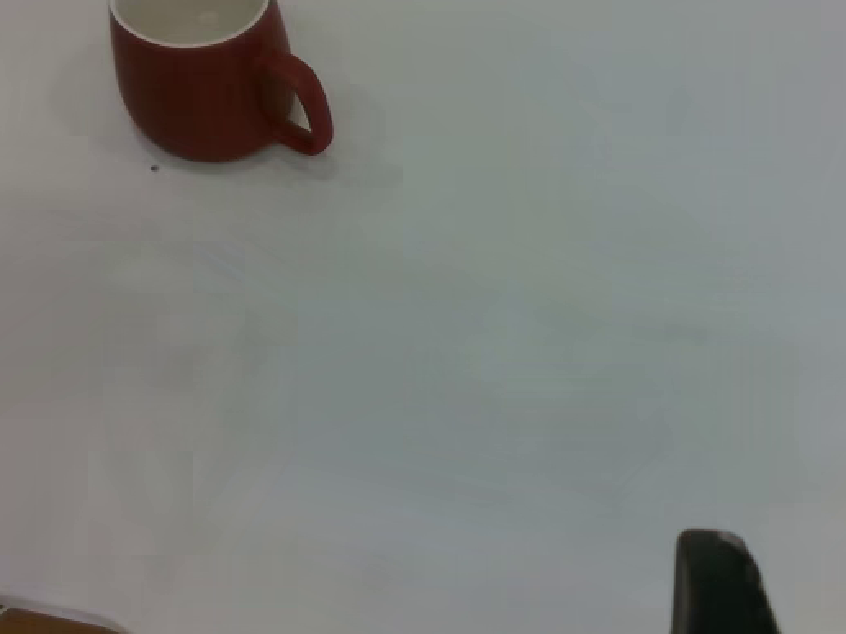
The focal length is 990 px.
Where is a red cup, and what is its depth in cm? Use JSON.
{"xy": [198, 82], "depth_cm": 52.4}
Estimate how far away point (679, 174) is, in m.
0.610
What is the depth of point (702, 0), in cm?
69.0
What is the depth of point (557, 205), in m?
0.590
